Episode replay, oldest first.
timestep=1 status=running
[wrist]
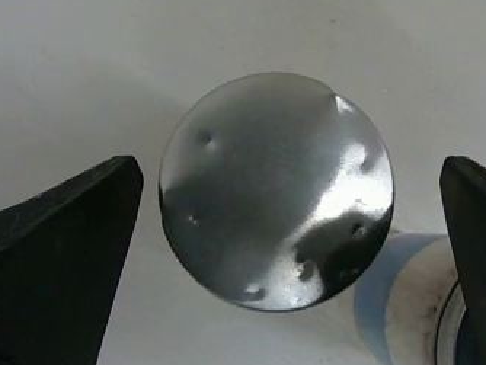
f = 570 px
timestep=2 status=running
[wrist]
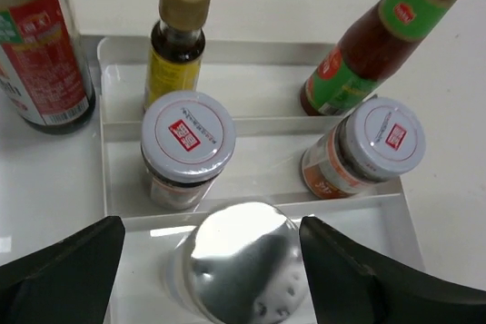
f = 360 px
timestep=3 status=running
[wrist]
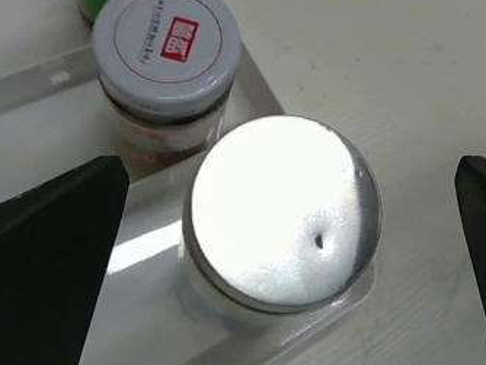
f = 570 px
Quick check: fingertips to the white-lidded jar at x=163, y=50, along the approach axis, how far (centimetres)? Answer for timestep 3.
Looks like 8.6 centimetres.

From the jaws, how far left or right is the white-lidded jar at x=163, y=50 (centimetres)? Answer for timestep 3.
I'd say 5.4 centimetres left.

